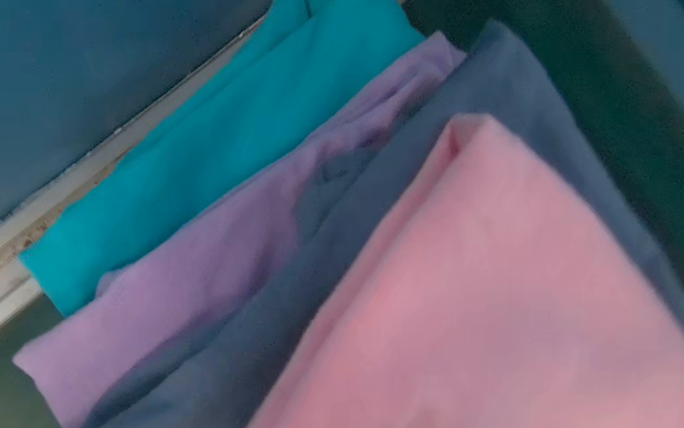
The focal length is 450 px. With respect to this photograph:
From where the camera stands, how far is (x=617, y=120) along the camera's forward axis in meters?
0.27

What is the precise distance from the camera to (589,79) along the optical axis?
10.49 inches

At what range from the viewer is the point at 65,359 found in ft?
0.47

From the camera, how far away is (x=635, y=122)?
0.888 ft

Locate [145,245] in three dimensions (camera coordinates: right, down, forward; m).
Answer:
(-0.080, 0.012, 0.169)

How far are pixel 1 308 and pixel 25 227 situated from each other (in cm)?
3.6

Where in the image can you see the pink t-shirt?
[526,359]

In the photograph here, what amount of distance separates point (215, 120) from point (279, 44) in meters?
0.04

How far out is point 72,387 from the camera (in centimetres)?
14.4

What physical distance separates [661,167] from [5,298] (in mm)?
324

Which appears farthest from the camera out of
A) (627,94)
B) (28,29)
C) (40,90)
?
(627,94)

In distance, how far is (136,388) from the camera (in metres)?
0.14

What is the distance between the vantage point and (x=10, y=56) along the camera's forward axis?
0.12 meters

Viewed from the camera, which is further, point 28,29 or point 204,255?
point 204,255

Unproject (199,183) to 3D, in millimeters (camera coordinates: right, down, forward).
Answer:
(-58, -12, 175)

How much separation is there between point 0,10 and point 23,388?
0.490 feet

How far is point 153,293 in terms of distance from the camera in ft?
0.51

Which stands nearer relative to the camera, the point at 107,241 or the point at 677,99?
the point at 107,241
